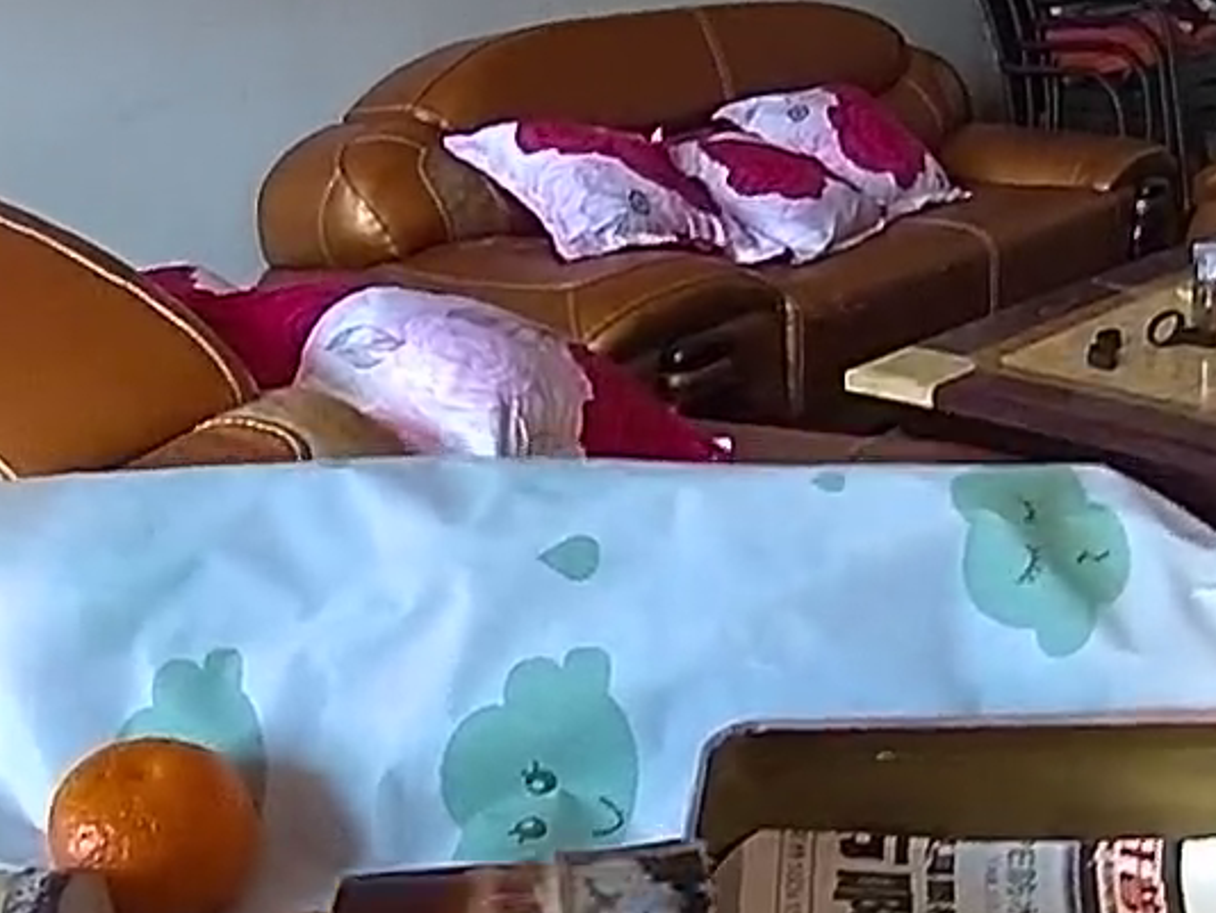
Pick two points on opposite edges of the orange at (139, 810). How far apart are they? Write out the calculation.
True size ≈ 4.7 cm
Opposite edges: (82, 761), (238, 897)
Apparent size = √((238 - 82)² + (897 - 761)²) = 207 px
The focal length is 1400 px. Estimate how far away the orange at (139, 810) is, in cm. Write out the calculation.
Depth = focal length · true size / apparent size = 1400 · 4.7 / 207 = 31.8 cm
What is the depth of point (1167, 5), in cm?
345.7
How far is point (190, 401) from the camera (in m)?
1.213
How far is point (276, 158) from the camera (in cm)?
267.7
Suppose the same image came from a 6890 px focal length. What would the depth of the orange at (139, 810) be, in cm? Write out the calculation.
Depth = focal length · true size / apparent size = 6890 · 4.7 / 207 = 156.4 cm
